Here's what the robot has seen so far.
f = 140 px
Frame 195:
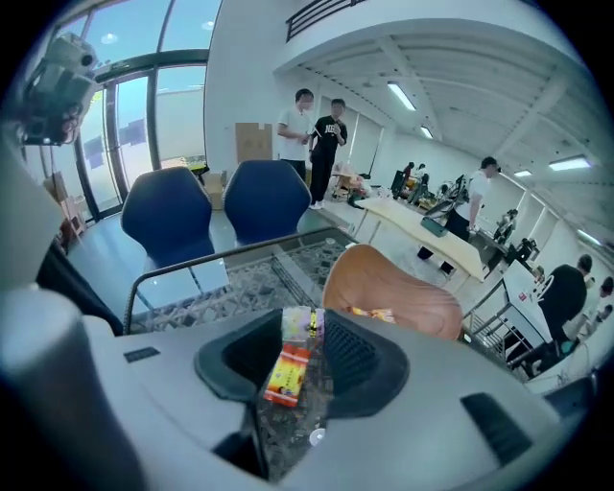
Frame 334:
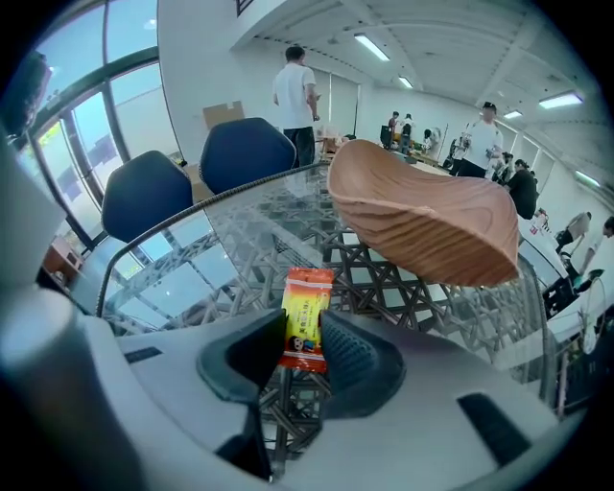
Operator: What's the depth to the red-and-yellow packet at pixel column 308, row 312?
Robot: 4.2 inches.
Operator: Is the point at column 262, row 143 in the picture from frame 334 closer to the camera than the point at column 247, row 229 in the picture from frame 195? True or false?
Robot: True.
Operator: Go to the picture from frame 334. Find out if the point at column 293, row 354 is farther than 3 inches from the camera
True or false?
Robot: True.
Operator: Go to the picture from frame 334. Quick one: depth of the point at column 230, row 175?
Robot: 22.3 inches.
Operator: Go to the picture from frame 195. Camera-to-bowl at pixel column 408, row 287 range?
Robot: 10.0 inches.
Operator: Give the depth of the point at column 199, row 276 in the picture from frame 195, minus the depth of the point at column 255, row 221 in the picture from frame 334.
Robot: 1.9 inches.
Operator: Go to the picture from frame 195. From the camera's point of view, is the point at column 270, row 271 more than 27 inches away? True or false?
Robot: False.
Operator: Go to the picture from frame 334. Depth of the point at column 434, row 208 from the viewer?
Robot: 6.7 inches.
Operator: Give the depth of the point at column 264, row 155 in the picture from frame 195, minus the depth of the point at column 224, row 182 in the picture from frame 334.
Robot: 75.0 inches.
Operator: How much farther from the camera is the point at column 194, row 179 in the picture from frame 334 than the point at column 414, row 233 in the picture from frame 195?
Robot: 26.1 inches.
